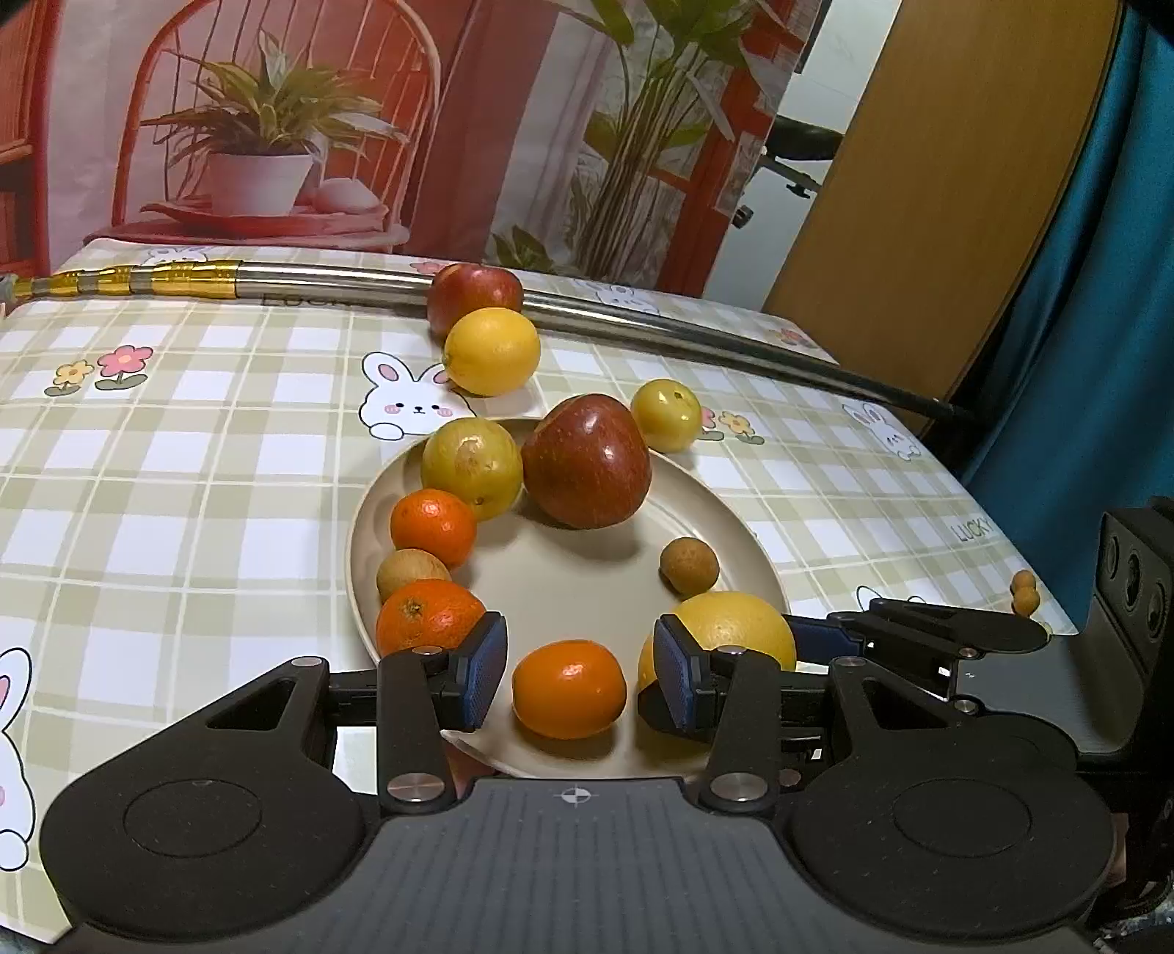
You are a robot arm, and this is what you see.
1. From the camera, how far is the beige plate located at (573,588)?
about 24.5 centimetres
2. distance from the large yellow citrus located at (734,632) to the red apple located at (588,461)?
about 9.7 centimetres
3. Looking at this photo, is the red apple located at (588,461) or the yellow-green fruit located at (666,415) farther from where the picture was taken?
the yellow-green fruit
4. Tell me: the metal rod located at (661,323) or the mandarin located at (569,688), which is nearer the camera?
the mandarin
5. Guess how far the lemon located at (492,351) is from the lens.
about 31.3 centimetres
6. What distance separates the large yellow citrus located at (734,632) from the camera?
about 18.7 centimetres
